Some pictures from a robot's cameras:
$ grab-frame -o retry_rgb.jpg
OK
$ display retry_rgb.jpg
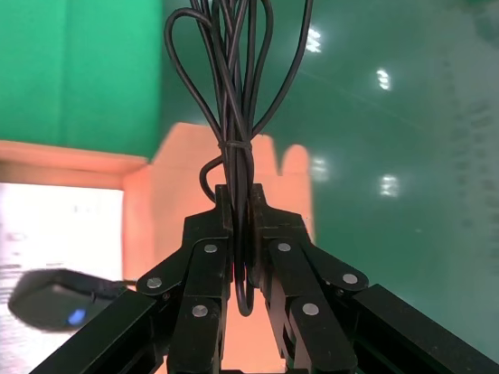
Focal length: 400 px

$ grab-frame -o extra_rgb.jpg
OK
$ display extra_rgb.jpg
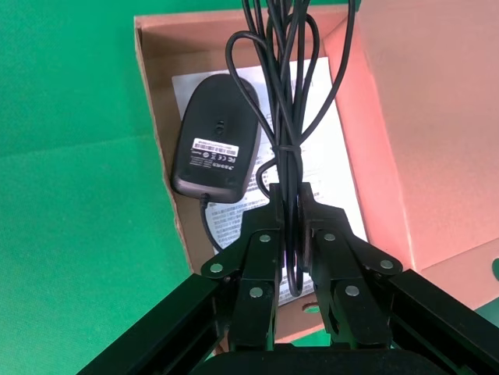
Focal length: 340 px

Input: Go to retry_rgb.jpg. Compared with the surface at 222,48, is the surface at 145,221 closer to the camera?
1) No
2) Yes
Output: 1)
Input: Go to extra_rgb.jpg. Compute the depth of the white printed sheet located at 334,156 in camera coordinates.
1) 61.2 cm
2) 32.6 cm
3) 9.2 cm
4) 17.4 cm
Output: 2)
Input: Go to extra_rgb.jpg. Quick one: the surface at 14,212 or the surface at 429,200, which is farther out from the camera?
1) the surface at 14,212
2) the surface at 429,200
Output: 2)
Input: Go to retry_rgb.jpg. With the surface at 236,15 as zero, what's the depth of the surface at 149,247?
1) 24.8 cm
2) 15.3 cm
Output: 1)
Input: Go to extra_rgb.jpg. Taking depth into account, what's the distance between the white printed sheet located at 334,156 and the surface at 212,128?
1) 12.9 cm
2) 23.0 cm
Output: 1)
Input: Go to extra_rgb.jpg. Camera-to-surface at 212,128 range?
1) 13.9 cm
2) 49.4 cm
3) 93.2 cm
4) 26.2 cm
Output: 4)
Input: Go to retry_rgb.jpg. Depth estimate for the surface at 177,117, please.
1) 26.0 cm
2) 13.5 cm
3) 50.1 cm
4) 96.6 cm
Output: 3)
